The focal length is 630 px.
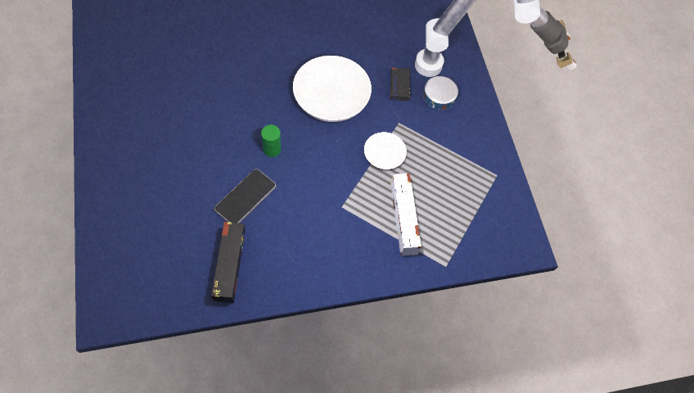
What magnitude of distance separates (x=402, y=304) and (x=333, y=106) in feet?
2.519

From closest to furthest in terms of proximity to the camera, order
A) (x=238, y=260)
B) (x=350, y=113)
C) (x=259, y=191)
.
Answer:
(x=238, y=260) < (x=259, y=191) < (x=350, y=113)

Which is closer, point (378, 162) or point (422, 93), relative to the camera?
point (378, 162)

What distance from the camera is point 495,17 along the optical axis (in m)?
2.615

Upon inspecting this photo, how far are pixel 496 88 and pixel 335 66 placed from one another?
41.14 inches

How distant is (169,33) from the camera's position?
5.451 ft

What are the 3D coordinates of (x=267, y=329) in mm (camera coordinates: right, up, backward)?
(-251, -418, -1984)

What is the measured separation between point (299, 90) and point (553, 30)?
2.043 ft

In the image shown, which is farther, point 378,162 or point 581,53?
point 581,53

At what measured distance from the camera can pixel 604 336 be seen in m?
2.043

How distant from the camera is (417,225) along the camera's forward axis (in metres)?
1.406

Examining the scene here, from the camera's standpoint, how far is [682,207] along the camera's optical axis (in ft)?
7.458

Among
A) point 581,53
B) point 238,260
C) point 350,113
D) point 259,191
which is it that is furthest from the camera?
point 581,53

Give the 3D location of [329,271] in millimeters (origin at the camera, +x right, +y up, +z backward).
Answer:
(-39, -166, -1400)

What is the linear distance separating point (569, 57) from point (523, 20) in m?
0.174

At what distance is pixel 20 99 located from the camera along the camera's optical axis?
2297mm

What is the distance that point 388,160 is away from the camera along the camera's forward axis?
5.010 ft

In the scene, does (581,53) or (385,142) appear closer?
(385,142)

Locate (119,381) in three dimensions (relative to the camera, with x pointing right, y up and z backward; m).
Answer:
(-0.679, -0.554, -1.887)

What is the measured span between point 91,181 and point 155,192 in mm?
153

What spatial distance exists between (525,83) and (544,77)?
0.298ft

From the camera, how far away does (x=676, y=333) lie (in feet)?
6.769

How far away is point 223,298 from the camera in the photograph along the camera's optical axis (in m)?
1.329
